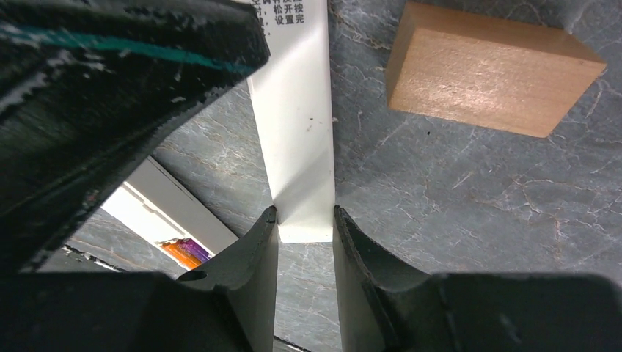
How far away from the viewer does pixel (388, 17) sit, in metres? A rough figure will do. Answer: 0.10m
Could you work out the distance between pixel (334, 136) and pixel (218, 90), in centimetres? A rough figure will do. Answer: 7cm
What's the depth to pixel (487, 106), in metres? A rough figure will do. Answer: 0.09m
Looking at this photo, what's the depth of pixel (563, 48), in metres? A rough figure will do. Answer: 0.08m
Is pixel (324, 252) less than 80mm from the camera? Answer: Nope
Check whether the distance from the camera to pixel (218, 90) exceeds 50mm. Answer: Yep
